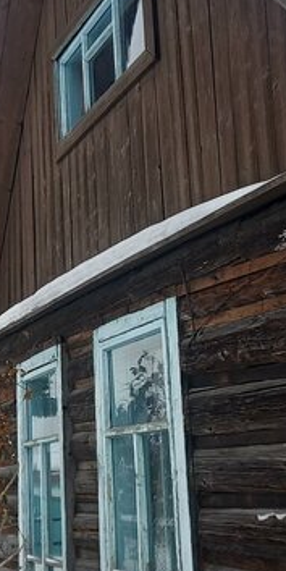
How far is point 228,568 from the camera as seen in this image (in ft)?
11.2

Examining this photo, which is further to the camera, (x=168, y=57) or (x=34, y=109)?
(x=34, y=109)

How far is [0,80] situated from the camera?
6672mm

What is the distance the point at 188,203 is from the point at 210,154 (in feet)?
0.99

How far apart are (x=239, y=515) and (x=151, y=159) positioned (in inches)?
88.2

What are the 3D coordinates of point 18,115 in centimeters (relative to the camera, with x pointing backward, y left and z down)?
(-687, 111, -150)

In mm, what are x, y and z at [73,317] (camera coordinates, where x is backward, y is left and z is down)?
(-5155, 474, 222)

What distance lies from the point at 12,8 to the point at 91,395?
139 inches

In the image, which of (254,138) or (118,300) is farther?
(118,300)

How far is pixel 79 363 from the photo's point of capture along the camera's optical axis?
5003 mm

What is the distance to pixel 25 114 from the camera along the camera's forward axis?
684 centimetres

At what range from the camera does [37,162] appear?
6461 millimetres

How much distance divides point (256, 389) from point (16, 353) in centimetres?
317

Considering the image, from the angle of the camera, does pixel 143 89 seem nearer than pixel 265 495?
No

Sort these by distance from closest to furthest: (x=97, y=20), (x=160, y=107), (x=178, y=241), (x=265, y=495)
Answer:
1. (x=265, y=495)
2. (x=178, y=241)
3. (x=160, y=107)
4. (x=97, y=20)

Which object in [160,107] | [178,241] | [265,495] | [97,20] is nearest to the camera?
[265,495]

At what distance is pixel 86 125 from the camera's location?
5.54 meters

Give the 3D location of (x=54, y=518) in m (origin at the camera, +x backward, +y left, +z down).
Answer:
(-5.33, 0.64, 1.68)

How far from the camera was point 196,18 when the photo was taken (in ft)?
14.3

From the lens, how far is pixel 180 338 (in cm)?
391

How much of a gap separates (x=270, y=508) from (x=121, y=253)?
179cm

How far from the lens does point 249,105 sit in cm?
383

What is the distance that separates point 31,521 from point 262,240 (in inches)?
131
